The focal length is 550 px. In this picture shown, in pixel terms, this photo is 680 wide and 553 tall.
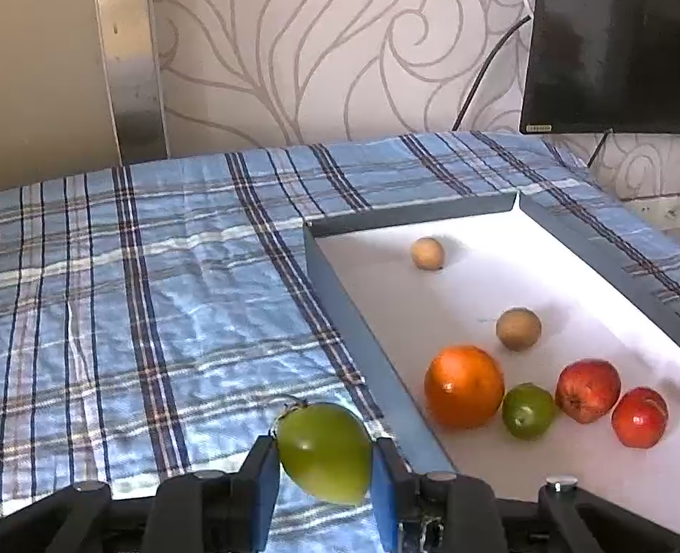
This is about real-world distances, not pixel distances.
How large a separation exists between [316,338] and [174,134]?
16.27 inches

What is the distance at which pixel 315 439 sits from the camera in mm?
141

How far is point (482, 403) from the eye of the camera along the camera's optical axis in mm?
246

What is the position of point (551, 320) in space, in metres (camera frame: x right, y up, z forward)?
(0.137, -0.027, 0.336)

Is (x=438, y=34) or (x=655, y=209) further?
(x=655, y=209)

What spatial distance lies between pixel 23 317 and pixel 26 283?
4.6 centimetres

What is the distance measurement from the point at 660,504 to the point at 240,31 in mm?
606

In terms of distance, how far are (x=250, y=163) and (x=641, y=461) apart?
0.411 metres

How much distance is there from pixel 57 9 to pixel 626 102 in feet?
2.494

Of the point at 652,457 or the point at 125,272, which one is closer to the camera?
the point at 652,457

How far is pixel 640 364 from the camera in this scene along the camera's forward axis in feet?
0.983

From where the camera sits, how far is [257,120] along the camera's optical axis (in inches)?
25.89

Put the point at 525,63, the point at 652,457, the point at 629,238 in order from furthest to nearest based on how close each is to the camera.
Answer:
the point at 525,63 > the point at 629,238 > the point at 652,457

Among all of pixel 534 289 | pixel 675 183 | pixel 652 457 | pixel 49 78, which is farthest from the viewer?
pixel 675 183

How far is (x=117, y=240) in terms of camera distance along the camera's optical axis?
0.420 meters

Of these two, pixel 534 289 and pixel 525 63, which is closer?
pixel 534 289

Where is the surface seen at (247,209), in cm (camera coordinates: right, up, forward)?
(-7.8, 5.8, 46.1)

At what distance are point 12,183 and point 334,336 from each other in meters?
0.443

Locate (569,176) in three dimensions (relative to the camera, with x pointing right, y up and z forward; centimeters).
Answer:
(23.9, 10.8, 53.2)

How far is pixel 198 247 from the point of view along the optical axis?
41.2 cm

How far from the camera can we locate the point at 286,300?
357mm

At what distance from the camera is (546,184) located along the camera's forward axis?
51.0cm

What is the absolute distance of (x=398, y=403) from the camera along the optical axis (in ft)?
0.797
